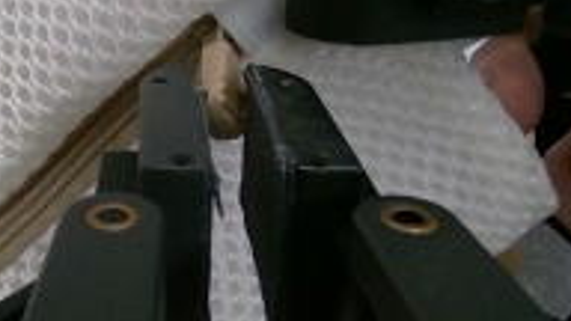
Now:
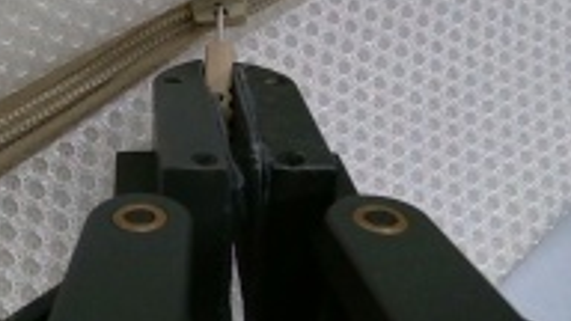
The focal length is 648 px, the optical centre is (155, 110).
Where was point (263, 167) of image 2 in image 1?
on the gripper
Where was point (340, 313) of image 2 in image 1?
on the gripper
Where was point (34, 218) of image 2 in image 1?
out of view
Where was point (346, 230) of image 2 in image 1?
on the gripper
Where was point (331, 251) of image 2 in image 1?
on the gripper
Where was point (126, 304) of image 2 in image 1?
on the gripper
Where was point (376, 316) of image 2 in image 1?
on the gripper
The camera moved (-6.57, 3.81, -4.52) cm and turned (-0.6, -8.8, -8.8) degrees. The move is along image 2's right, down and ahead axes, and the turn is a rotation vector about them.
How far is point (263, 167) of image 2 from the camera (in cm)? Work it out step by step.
In image 1: it moves with the camera, so can't triangulate
Estimated depth ≈ 7.8 cm
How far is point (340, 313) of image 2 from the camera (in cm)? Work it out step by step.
In image 1: it moves with the camera, so can't triangulate
Estimated depth ≈ 7.0 cm
